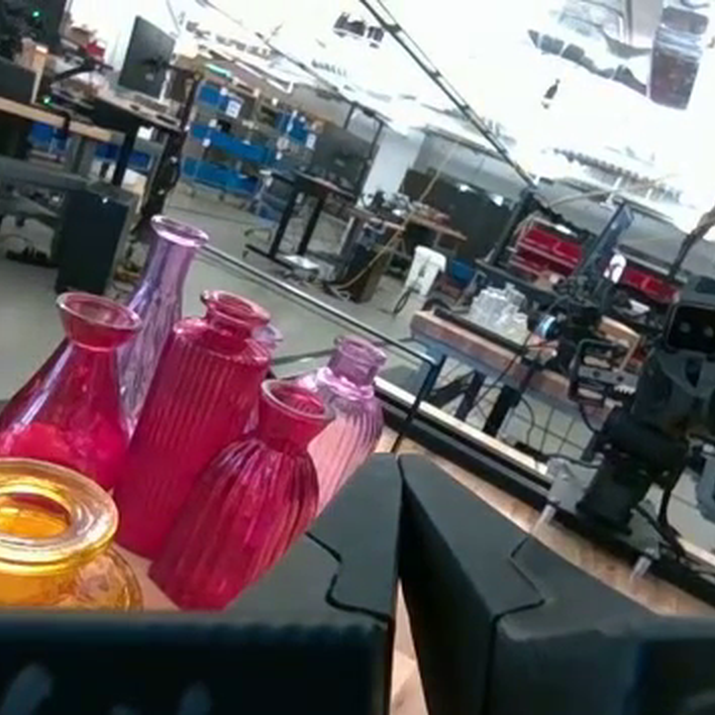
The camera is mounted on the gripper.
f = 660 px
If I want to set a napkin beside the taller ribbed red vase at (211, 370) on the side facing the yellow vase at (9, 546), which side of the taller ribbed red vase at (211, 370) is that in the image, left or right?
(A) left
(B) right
(A)
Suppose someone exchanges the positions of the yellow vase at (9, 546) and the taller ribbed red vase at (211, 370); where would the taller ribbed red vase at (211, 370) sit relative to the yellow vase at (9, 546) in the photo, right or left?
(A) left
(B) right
(A)
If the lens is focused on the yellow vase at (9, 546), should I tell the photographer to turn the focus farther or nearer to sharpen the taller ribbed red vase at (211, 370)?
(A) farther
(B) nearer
(A)
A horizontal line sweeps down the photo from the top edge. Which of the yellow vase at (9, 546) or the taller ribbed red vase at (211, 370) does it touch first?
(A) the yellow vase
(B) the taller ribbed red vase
(B)
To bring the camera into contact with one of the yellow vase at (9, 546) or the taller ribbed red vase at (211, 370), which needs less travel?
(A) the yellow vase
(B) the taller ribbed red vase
(A)
